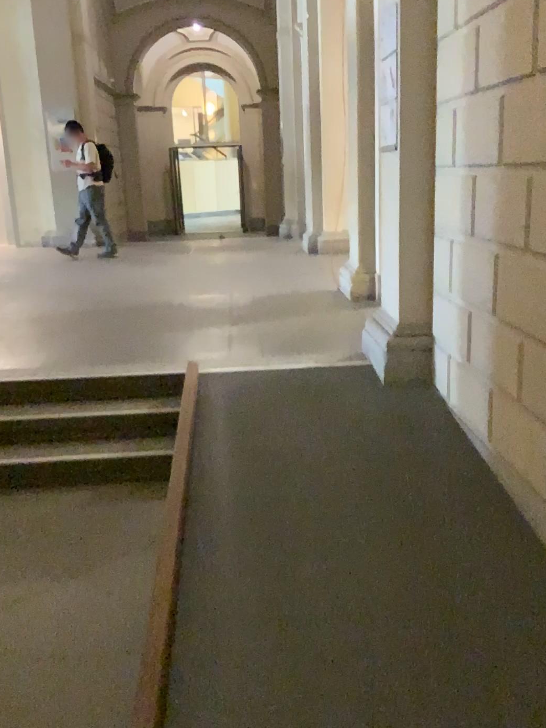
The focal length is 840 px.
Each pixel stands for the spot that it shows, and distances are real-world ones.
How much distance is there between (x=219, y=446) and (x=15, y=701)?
1493mm

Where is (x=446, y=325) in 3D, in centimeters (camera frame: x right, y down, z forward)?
(83, -19, 401)

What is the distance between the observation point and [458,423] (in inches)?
149

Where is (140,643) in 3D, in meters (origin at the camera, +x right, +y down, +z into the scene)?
(-0.43, 0.91, 2.70)

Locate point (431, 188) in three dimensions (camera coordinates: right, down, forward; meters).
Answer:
(0.79, -0.88, 4.22)

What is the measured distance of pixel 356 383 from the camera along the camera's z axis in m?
4.38

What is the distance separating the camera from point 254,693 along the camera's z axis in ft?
7.09

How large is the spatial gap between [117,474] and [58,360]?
1.00 meters

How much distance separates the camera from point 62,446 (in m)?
4.41

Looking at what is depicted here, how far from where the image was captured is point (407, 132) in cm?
450

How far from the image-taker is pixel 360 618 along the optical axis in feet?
8.04

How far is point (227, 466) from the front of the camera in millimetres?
3493

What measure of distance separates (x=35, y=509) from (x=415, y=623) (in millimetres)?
2116

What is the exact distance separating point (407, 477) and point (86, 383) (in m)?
2.10

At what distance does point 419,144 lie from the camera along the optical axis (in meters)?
4.33

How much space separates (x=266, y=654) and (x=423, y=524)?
0.89 meters

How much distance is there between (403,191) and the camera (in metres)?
4.53
